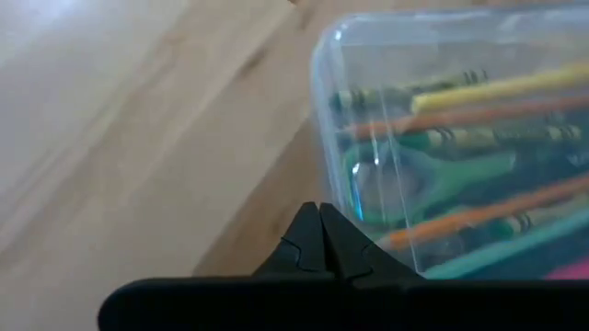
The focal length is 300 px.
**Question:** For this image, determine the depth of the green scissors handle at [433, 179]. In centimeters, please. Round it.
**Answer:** 16 centimeters

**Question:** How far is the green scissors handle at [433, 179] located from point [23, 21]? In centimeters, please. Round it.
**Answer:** 23 centimeters

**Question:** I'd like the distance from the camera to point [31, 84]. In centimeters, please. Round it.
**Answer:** 15 centimeters

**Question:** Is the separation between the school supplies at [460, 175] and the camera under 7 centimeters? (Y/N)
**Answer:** N

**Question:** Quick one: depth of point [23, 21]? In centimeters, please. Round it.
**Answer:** 16 centimeters

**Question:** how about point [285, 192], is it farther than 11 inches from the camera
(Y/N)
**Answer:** N

